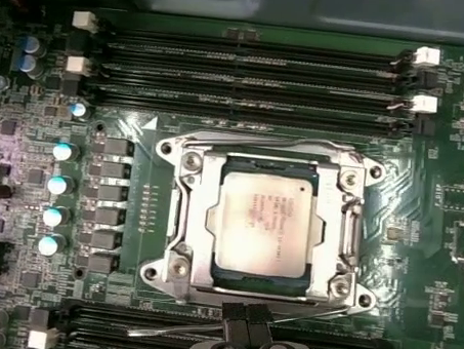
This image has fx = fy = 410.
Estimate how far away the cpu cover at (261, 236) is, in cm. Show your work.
True span: about 6.8 cm
Edges: (257, 296), (268, 140)
Span in the image = sqrt((268 - 257)^2 + (296 - 140)^2) = 156 px
Distance from the camera = focal length * true span / span in the image = 410 * 6.8 / 156 = 17.9 cm
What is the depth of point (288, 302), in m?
0.174
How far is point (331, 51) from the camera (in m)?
0.183
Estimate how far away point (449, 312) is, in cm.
17.5
